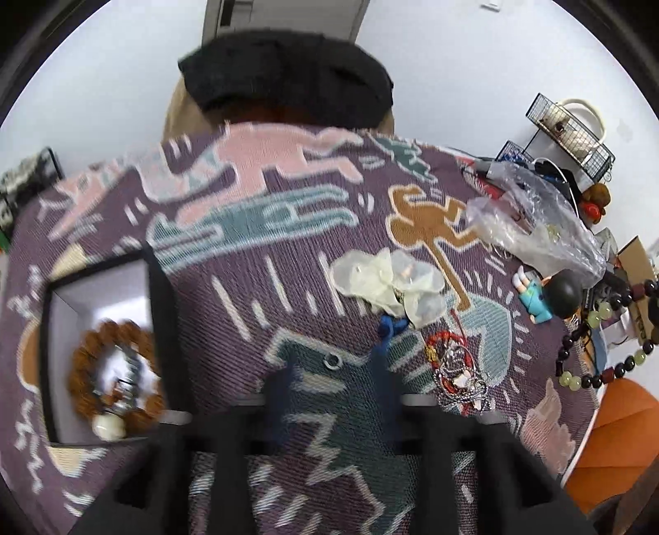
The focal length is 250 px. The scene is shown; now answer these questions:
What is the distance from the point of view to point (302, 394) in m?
0.165

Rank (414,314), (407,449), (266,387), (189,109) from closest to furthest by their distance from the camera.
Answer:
(407,449) → (266,387) → (414,314) → (189,109)

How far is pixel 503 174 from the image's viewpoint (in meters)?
0.304

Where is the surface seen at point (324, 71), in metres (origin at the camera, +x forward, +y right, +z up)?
(0.384, -0.015, 0.445)

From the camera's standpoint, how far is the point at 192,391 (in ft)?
0.478

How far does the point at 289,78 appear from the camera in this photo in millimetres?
382

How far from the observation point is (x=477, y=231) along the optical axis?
1.031 ft

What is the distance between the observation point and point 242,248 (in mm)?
214

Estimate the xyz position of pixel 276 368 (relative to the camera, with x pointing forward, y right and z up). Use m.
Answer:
(0.170, -0.039, -0.058)

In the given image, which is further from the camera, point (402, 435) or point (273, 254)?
point (273, 254)

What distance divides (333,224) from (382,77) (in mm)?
476

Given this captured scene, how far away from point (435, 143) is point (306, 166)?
87.0cm

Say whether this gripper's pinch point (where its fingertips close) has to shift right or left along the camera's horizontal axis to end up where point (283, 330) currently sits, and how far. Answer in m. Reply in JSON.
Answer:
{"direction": "left", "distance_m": 0.036}

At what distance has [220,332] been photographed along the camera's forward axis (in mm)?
173

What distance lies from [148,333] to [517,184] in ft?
1.704

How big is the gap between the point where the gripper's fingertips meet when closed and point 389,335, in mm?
80

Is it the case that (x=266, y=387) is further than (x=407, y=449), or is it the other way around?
(x=266, y=387)

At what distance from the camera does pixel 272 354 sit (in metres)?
0.175

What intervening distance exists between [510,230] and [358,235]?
0.229 m

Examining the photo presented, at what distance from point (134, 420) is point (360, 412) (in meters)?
0.157

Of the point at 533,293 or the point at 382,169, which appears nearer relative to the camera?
the point at 533,293

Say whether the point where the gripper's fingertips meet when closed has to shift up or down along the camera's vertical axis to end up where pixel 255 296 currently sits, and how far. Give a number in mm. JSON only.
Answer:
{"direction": "up", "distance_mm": 26}

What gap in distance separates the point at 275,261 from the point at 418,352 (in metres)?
0.146

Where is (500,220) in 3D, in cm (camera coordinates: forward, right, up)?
(30.5, 24.8, 9.7)

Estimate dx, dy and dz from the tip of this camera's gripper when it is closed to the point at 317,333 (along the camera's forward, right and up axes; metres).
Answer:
(0.062, -0.010, -0.001)

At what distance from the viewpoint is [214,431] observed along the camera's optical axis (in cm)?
6.2

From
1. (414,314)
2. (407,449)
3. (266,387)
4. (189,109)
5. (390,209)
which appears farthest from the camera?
(189,109)
